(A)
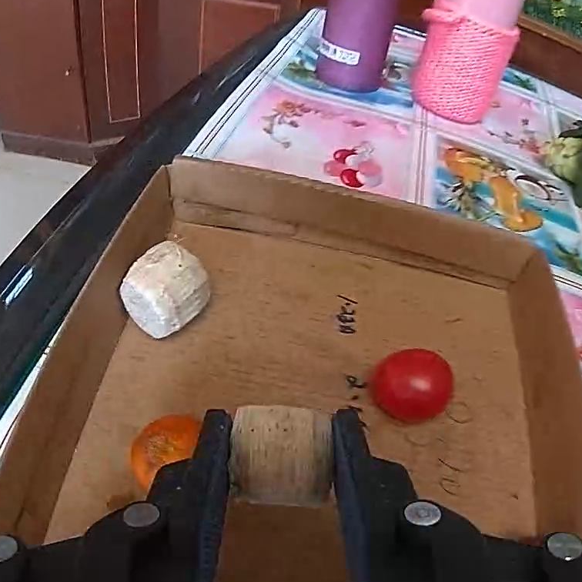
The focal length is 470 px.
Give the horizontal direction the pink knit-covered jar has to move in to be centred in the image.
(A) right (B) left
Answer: (B) left
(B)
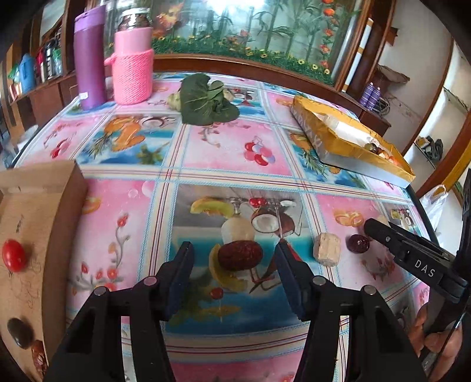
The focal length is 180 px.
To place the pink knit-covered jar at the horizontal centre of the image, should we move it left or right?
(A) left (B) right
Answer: (B) right
